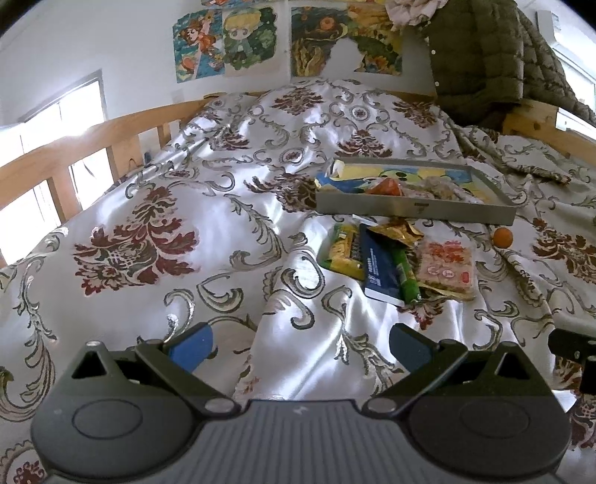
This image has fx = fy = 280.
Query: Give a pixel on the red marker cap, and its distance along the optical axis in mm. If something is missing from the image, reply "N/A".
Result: N/A
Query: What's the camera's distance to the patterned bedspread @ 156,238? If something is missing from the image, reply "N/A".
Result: About 286 mm from the camera.
